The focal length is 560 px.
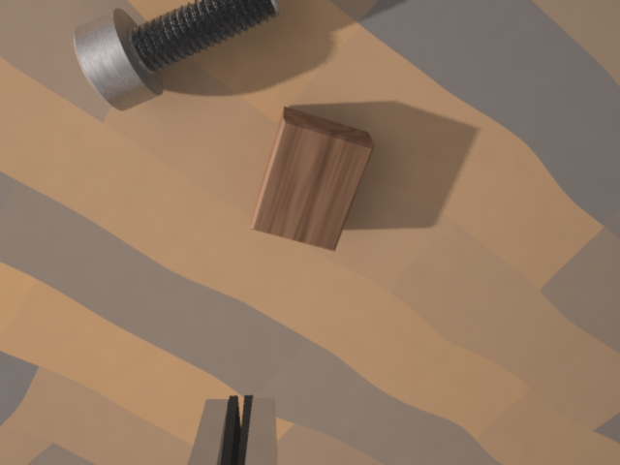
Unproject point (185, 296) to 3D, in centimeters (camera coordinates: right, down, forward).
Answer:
(-4.2, 2.2, 18.7)

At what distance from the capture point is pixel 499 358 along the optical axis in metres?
0.202

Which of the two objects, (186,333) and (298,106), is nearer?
(298,106)

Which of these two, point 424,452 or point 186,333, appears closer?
point 186,333

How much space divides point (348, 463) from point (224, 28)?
0.171 metres

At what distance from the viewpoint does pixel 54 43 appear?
0.150 m

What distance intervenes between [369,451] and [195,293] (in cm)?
9.8

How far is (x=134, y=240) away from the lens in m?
0.177

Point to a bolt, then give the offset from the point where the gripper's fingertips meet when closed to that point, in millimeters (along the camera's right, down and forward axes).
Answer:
[157, 45], offset (-26, -79, 41)

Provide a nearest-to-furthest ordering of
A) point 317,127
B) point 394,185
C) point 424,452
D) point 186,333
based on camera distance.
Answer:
point 317,127 → point 394,185 → point 186,333 → point 424,452

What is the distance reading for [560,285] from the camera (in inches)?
7.45

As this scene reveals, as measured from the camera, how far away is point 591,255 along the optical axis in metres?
0.185

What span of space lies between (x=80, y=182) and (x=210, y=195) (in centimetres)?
3.9

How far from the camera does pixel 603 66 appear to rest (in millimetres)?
158

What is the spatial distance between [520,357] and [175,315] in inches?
4.91

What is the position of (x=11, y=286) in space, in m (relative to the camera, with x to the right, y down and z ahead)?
(-0.098, 0.018, 0.183)

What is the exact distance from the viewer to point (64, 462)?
21.8 centimetres

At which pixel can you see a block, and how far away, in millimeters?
[311,179], 154 millimeters

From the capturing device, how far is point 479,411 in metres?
0.213
